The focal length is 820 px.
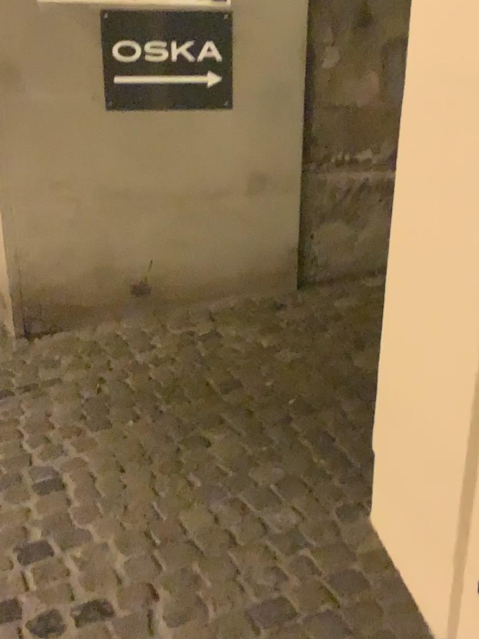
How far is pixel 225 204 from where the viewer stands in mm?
3874

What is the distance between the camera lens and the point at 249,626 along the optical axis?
1887 mm

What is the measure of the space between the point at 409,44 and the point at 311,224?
236 cm

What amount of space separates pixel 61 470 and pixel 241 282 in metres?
1.66

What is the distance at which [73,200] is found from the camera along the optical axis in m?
3.70

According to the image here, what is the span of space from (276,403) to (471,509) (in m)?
1.40

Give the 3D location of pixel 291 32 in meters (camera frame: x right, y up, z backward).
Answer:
(0.23, 1.27, -3.68)

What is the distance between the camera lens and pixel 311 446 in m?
2.66

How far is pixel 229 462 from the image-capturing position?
2.61m

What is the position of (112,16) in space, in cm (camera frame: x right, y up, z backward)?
(-53, 125, -347)

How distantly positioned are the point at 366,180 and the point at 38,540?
99.2 inches

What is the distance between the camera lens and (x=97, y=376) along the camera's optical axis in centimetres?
332

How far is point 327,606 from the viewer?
194 cm

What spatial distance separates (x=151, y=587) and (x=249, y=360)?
144 centimetres

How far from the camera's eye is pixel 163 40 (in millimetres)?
3551

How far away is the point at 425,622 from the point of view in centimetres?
186

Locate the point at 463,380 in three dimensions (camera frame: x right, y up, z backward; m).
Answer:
(0.44, -0.12, -1.61)
